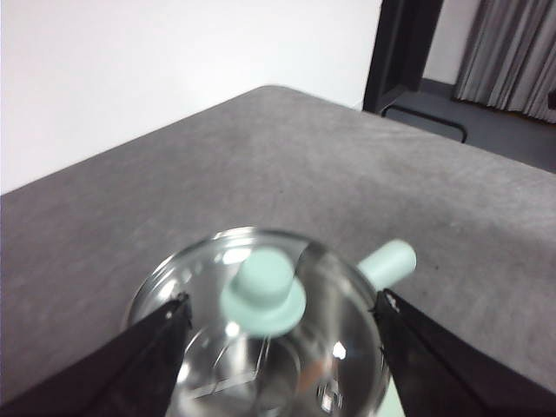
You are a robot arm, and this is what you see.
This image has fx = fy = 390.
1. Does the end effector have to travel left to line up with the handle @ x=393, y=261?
nope
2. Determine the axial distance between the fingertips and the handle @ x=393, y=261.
The handle @ x=393, y=261 is 19 cm ahead.
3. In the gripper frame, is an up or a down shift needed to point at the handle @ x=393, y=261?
It's down in the gripper's frame.
